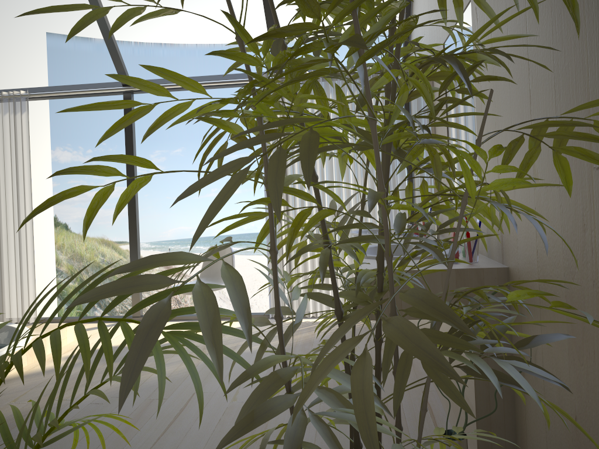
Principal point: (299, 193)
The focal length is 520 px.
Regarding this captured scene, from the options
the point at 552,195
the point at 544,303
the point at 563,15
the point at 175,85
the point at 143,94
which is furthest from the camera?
the point at 143,94

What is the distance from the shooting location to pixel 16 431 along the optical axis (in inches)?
96.5

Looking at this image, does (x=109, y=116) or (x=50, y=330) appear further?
(x=109, y=116)

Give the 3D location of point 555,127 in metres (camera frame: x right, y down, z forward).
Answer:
(0.66, -0.17, 1.34)

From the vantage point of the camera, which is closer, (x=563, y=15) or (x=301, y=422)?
(x=301, y=422)

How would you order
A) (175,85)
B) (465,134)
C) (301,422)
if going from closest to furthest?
(301,422)
(465,134)
(175,85)

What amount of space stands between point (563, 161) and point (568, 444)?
1.03m

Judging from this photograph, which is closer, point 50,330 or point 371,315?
point 371,315

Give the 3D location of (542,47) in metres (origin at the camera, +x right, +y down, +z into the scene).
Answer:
(0.29, -0.18, 0.62)

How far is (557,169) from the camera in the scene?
69cm

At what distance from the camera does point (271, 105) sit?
621 mm

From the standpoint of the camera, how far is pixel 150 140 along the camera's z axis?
1444cm

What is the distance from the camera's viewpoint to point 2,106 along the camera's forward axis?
4612 mm

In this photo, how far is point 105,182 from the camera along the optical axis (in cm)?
1392

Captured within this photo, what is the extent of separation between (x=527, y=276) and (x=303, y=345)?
2.31 metres

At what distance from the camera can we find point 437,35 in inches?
117

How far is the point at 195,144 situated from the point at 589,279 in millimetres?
14116

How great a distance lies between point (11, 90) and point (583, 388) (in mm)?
5052

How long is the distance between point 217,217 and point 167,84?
34.6ft

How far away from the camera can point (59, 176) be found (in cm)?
1332

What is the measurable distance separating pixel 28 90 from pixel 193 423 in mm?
3642

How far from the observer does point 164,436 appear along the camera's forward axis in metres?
2.33

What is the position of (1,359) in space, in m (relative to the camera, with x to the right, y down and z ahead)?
(-0.63, 0.35, 1.10)
